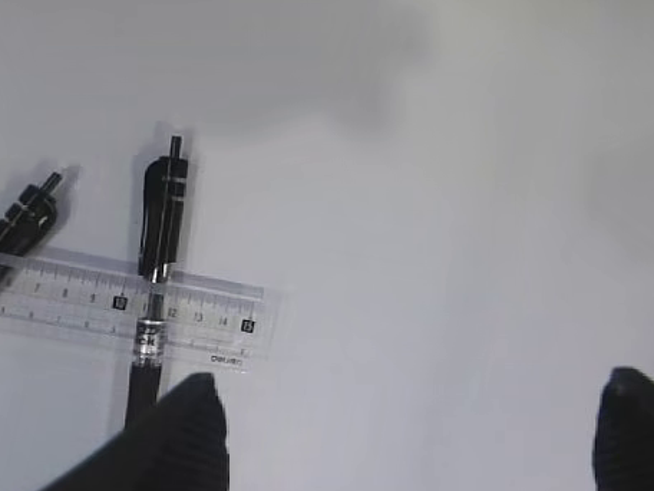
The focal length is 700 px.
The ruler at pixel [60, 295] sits twenty-one centimetres from the gripper's fingertips.
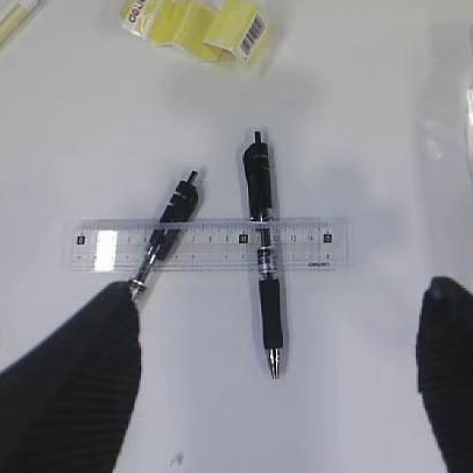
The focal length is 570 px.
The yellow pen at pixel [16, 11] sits thirty-seven centimetres from the gripper's fingertips.
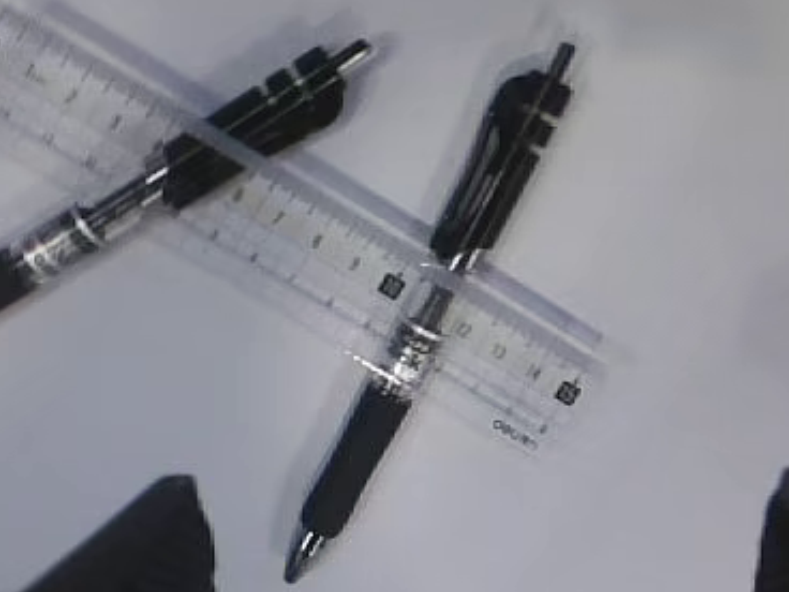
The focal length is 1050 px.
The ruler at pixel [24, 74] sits sixteen centimetres from the gripper's fingertips.
